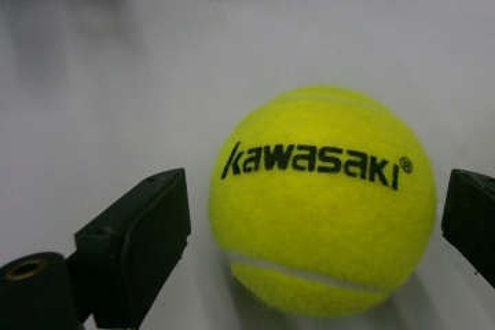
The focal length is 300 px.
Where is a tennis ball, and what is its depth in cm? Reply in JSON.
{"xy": [322, 201], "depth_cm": 6.2}
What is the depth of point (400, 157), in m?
0.069
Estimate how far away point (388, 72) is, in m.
0.155
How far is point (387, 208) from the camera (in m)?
0.064
